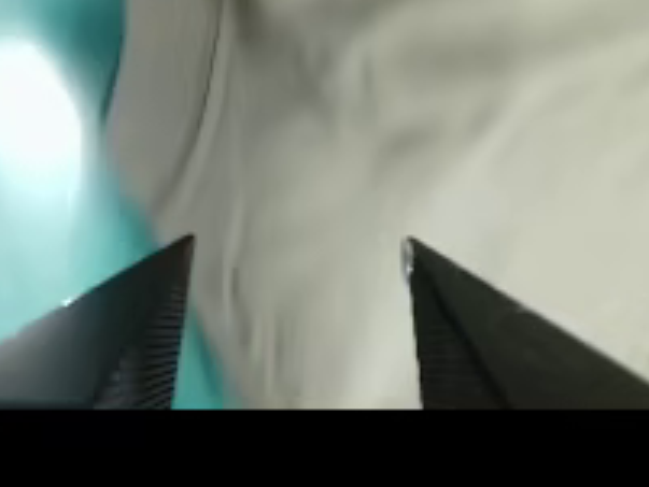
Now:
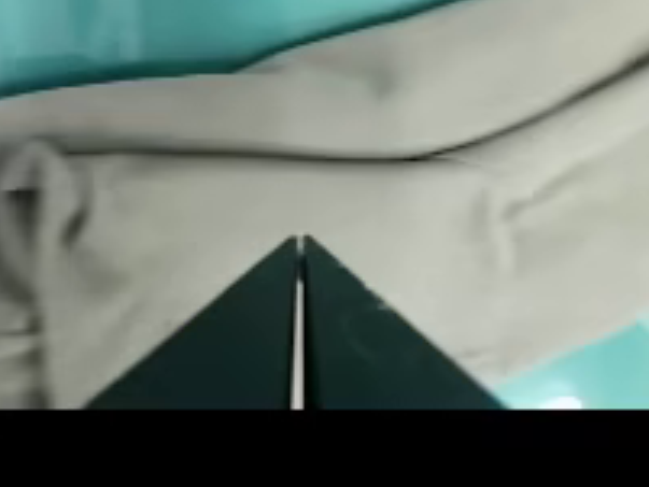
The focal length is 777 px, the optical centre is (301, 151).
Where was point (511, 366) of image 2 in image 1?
out of view
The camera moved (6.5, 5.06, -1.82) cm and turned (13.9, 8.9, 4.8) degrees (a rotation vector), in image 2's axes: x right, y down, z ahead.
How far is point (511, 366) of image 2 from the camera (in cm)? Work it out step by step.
Match in image 1: out of view, so can't triangulate
Depth ≈ 37.5 cm
